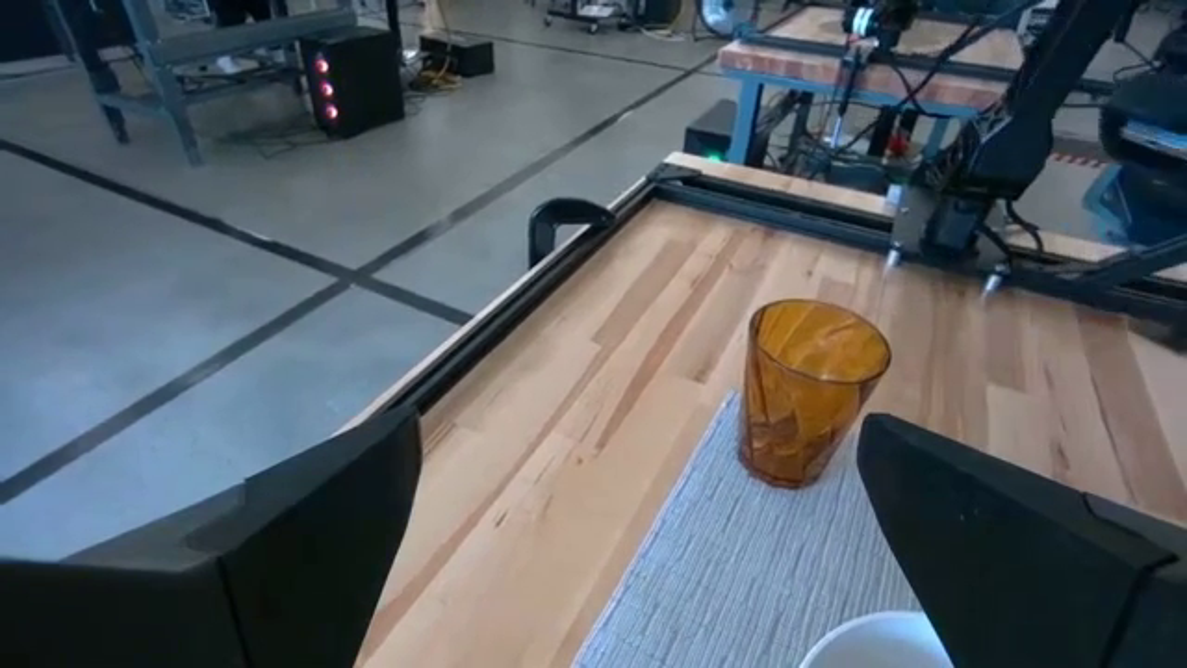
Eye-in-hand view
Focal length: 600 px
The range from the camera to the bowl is 29.6 cm.
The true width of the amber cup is 7.7 cm.
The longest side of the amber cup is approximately 13.1 cm.
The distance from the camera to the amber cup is 44.2 cm.
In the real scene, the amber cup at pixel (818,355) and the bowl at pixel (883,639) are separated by 20.2 cm, point to point.
